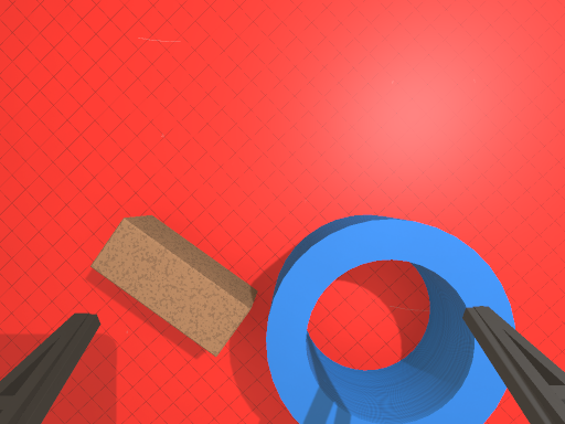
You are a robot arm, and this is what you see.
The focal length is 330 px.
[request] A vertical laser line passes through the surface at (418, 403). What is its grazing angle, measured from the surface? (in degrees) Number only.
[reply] 0
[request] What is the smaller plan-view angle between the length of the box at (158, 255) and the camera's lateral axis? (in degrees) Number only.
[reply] 36
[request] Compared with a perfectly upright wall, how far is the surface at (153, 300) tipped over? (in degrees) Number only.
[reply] 90
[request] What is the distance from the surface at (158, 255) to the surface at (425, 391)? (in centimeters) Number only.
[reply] 15.0
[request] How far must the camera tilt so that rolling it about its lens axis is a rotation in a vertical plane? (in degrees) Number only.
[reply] 87
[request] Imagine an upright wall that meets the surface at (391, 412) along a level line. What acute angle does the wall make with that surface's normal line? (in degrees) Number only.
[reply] 90
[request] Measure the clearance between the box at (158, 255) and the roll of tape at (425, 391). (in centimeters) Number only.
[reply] 1.0
